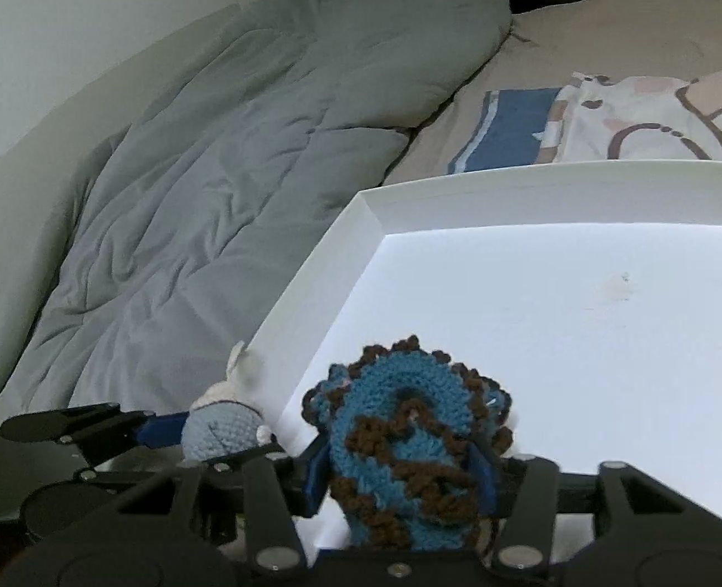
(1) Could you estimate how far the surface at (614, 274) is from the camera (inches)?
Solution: 8.6 inches
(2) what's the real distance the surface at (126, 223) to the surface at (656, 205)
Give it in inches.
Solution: 21.1 inches
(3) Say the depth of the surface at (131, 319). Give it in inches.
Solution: 12.6 inches
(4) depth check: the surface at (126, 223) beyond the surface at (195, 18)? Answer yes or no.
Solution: no
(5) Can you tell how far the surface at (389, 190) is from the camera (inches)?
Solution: 13.2 inches
